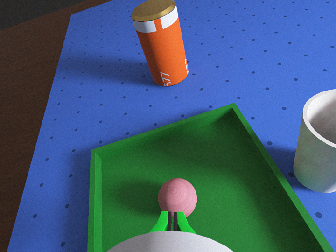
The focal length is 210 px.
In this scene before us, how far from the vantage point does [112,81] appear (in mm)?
422

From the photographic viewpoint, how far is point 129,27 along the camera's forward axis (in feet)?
1.86

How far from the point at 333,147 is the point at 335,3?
428 mm

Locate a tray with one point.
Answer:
[219,178]

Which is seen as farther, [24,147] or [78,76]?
[24,147]

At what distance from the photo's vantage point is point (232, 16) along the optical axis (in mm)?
475

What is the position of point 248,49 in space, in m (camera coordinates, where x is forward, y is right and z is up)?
(0.385, 0.147, 0.139)

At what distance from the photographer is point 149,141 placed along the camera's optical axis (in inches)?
11.50

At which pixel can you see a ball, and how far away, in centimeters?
(177, 197), 19.8 centimeters

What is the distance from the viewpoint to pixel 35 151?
0.34 meters

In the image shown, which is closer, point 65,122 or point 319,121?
point 319,121

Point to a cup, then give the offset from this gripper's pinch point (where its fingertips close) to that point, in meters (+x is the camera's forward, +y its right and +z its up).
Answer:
(315,147), offset (0.019, 0.112, 0.052)

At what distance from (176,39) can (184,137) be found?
0.15 m

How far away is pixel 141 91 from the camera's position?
14.99 inches

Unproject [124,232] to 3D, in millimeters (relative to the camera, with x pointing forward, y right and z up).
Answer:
(227, -47, -115)

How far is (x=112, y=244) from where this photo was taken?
0.726ft

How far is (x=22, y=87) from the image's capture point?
234.9 cm

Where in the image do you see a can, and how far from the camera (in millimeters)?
[161,40], 302 millimeters

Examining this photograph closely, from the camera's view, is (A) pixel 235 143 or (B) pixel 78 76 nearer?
(A) pixel 235 143

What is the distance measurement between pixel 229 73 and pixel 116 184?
9.82 inches

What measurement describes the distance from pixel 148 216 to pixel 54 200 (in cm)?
13.5
